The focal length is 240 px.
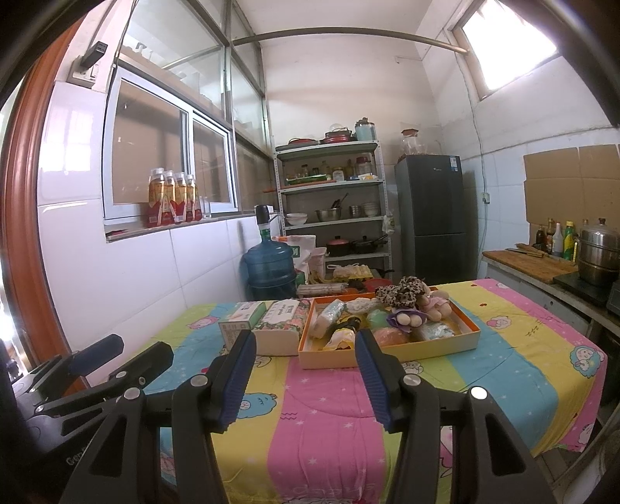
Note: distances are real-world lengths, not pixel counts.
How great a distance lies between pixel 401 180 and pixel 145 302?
7.373 ft

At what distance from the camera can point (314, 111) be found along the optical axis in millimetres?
2223

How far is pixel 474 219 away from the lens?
1899 mm

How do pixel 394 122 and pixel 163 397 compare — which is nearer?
pixel 163 397

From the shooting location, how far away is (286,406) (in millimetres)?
279

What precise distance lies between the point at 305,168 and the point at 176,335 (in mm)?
2253

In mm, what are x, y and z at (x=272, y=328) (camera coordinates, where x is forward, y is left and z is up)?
(390, 59, -97)

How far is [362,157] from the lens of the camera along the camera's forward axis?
2.254 meters

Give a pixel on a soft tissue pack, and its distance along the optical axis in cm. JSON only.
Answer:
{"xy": [281, 324], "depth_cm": 39.5}

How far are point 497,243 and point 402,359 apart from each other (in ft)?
6.575

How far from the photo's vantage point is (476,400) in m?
0.061

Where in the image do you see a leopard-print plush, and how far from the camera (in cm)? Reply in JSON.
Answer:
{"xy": [402, 289], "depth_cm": 39.9}

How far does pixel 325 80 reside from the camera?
6.902 feet

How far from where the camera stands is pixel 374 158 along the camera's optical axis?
2.262 m

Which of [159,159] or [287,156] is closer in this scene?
[159,159]

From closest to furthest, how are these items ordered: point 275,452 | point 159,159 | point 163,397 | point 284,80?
point 163,397 → point 275,452 → point 159,159 → point 284,80

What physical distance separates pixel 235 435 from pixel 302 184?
2.166 metres

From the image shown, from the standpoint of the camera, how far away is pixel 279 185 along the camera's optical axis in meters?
2.103

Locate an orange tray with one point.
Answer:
(394, 350)

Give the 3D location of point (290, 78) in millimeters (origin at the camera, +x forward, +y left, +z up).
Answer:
(2133, 193, 2285)

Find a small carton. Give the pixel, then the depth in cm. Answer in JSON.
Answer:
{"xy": [240, 321], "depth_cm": 40.9}
